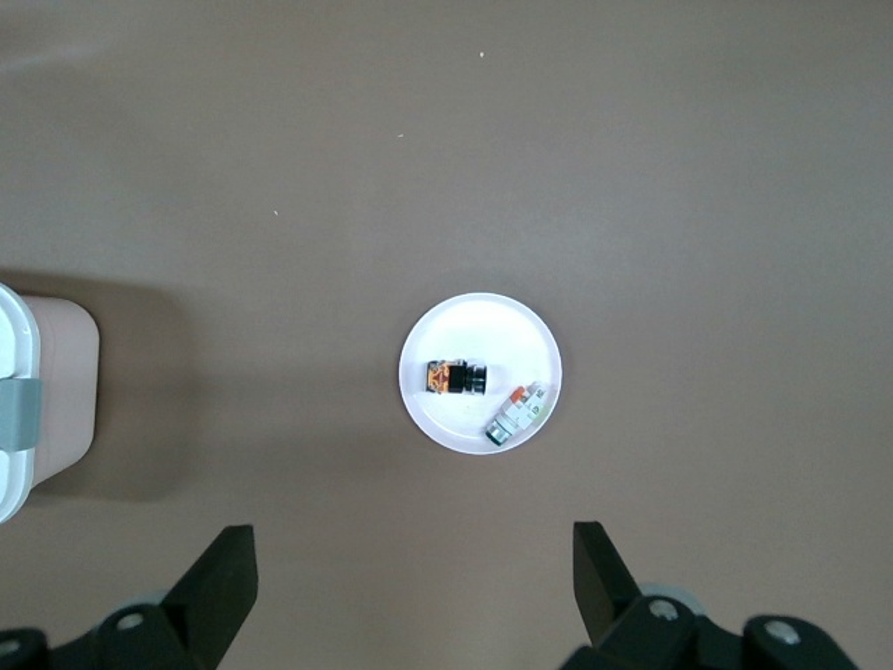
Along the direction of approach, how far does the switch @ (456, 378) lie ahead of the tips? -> 43.8 cm along the approach axis.
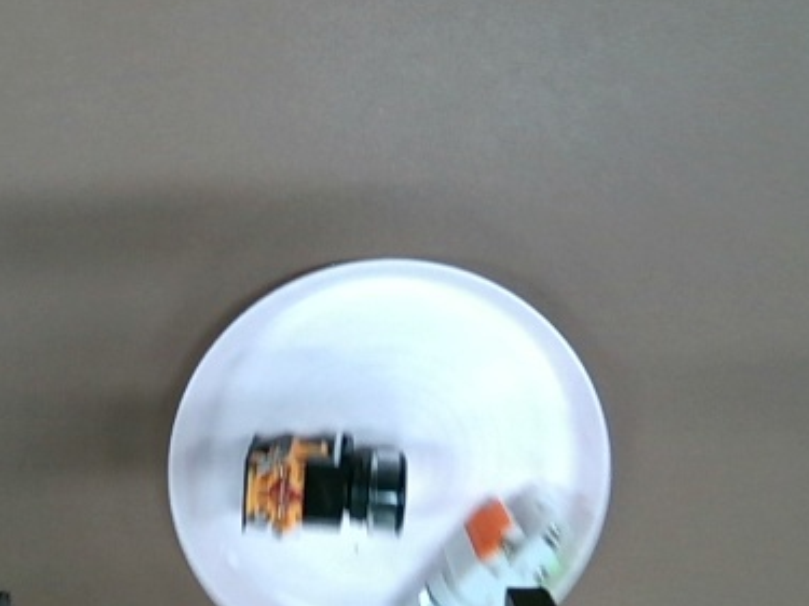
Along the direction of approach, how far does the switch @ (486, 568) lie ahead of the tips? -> 17.0 cm along the approach axis.
